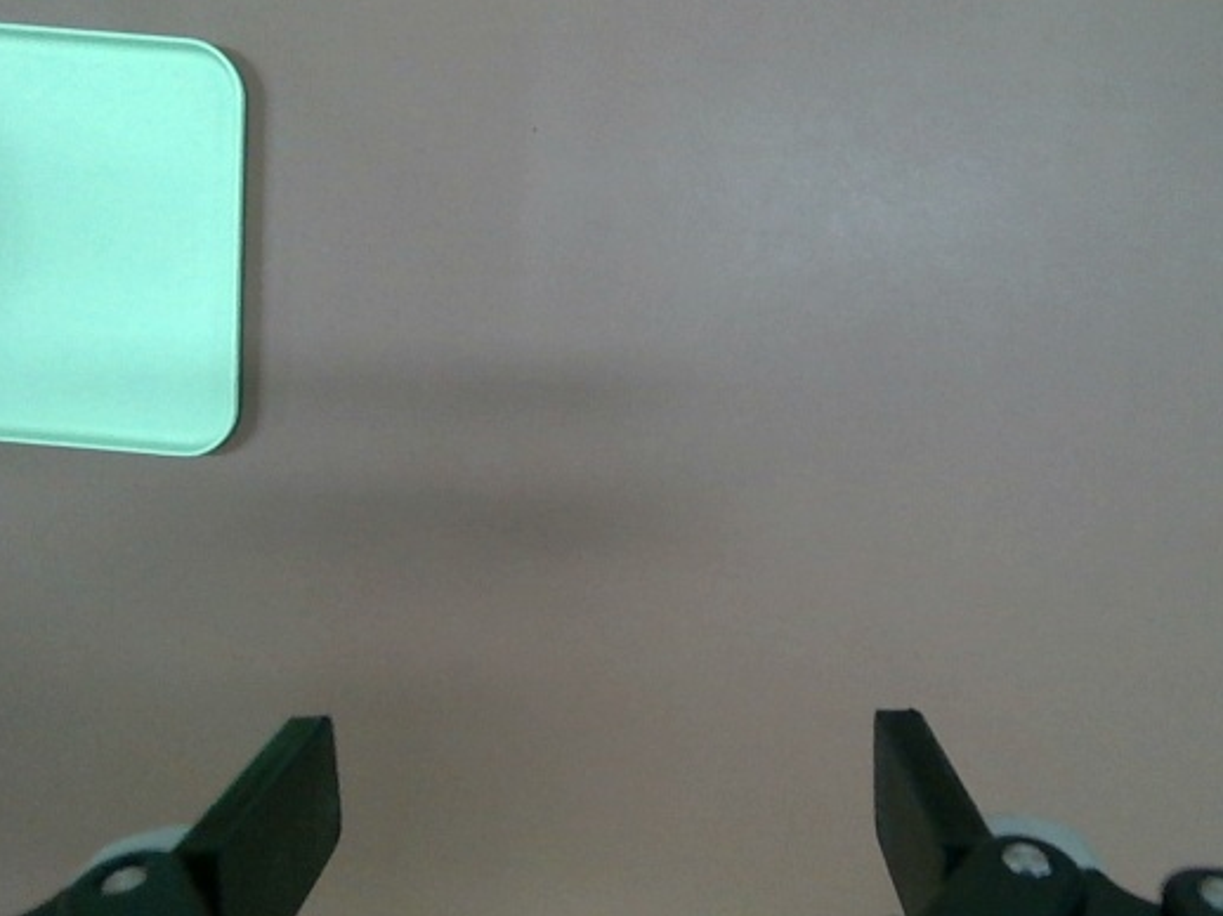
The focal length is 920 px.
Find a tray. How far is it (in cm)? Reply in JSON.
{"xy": [72, 154], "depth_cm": 58.3}
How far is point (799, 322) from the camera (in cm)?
58.6
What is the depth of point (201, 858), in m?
0.113
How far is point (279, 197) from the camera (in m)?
0.584
